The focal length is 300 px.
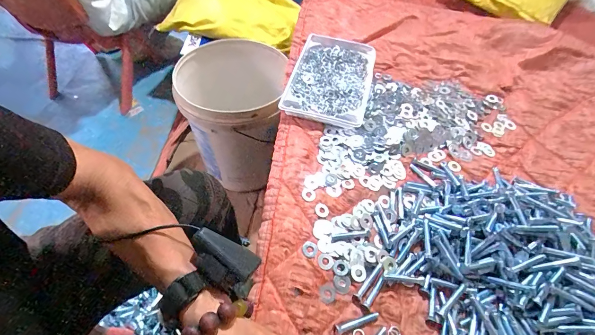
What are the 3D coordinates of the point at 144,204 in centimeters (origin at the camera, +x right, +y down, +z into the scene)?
(-16.6, 4.0, 32.8)

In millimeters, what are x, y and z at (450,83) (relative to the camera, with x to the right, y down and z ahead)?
(314, -172, 618)

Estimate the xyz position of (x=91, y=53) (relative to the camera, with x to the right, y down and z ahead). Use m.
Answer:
(-0.804, -0.445, 1.176)

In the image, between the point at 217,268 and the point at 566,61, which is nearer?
the point at 217,268

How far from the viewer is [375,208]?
0.460 m

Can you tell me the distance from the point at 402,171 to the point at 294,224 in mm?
204

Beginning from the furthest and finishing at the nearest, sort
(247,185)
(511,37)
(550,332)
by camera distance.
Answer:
1. (247,185)
2. (511,37)
3. (550,332)

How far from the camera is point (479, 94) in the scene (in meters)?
0.601

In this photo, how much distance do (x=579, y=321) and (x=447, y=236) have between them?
161 mm

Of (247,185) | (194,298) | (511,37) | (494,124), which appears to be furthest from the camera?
(247,185)

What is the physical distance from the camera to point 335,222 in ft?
1.466

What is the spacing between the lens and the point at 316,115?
0.542 metres

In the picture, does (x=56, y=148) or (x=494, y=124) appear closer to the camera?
(x=56, y=148)

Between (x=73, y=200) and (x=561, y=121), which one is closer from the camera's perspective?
(x=73, y=200)

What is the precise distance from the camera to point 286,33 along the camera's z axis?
86.7 centimetres

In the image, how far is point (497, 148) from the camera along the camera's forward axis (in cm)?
53.3

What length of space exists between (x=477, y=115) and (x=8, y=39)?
5.527 ft

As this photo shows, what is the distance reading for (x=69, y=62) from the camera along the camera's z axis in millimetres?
1172

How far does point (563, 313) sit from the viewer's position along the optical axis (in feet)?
1.169

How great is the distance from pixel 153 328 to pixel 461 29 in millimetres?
977

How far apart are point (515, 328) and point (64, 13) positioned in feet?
3.858

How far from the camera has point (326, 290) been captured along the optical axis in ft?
1.291

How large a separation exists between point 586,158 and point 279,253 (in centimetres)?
55.3
